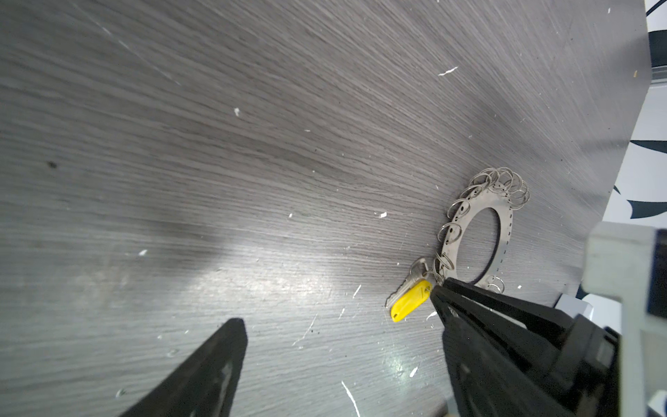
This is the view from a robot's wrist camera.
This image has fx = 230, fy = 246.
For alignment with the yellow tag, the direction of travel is right.
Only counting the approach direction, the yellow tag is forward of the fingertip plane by 90 millimeters.
